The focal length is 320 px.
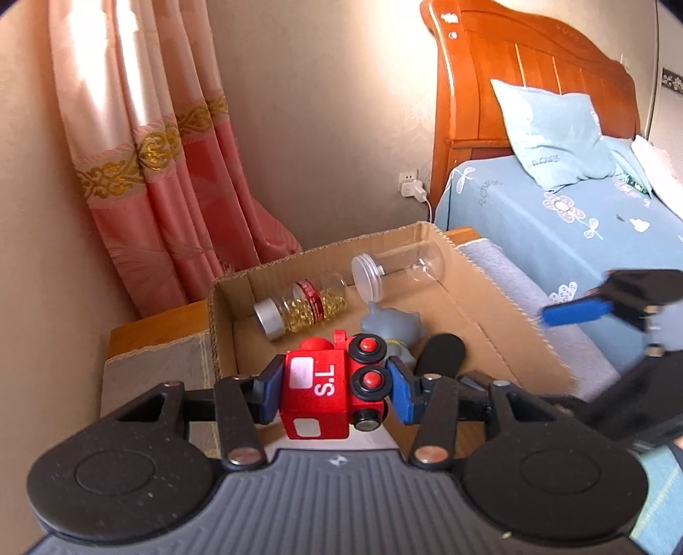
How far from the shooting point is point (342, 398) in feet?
0.396

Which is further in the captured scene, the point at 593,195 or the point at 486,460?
the point at 593,195

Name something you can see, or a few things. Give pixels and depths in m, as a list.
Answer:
- red toy train [329,393]: 0.122 m

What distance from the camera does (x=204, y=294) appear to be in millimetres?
487

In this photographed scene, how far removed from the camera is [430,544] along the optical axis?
1.43 inches

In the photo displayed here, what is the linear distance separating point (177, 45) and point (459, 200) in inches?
35.42

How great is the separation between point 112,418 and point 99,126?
0.378 m

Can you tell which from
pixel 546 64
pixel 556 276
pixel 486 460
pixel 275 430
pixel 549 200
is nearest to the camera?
pixel 486 460

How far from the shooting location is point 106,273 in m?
0.389

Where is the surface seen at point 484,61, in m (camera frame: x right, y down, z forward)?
(0.484, -0.745, 0.773)

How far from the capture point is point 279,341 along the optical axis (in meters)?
0.313

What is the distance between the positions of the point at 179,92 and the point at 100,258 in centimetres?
29.9

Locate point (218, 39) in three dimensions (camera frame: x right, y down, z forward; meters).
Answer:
(-0.334, -0.691, 0.640)

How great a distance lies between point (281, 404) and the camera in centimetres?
12.0

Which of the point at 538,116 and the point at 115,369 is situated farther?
the point at 538,116

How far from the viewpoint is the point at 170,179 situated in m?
0.362

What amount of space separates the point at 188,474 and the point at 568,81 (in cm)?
162.5

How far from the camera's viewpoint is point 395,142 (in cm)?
105.1
